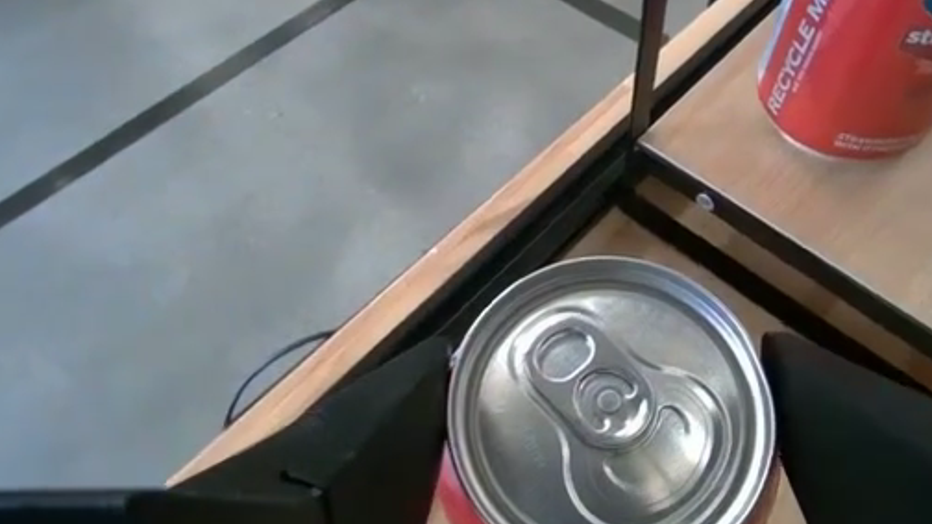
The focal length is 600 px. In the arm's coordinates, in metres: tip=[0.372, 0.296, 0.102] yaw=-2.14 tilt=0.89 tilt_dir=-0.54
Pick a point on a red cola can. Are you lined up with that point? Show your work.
Red cola can: at (611, 471)
Where the gripper would land if lowered vertically: (610, 365)
Error right in the image ≈ -0.001 m
Error up in the image ≈ -0.020 m
Image right, in the arm's axes = (cos(yaw), sin(yaw)) = (cos(-2.14), sin(-2.14)) = (-0.539, -0.842)
Image up, in the arm's axes = (-sin(yaw), cos(yaw)) = (0.842, -0.539)
Move = error right * image right + error up * image up = -0.001 * (-0.539, -0.842) + (-0.020) * (0.842, -0.539) = (-0.016, 0.012) m
New position = tip + move = (0.372, 0.296) + (-0.016, 0.012) = (0.356, 0.308) m
Length of the move = sqrt((-0.016)^2 + 0.012^2) = 0.02000 m
Lined up (within 0.02 m)? 0.02000 >= 0.02, so no
